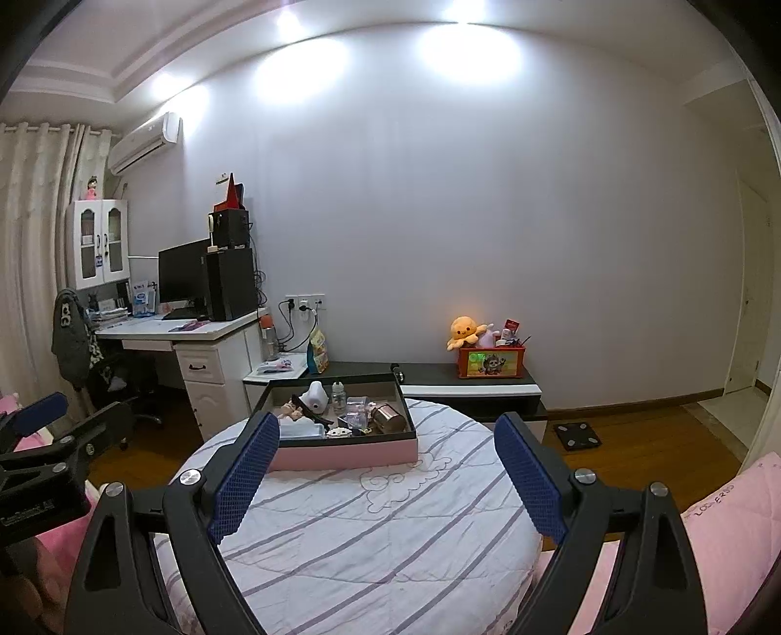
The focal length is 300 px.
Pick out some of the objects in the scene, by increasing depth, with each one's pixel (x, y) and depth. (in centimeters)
- brown cylindrical container: [385, 417], 50.0 cm
- clear plastic bottle: [339, 395], 59.9 cm
- black computer tower: [230, 227], 134.5 cm
- red storage box: [500, 362], 139.5 cm
- black bathroom scale: [577, 435], 142.2 cm
- black computer tower: [231, 294], 142.3 cm
- orange octopus plush toy: [464, 329], 142.4 cm
- black computer monitor: [181, 277], 157.3 cm
- clear plastic bottle: [270, 350], 164.6 cm

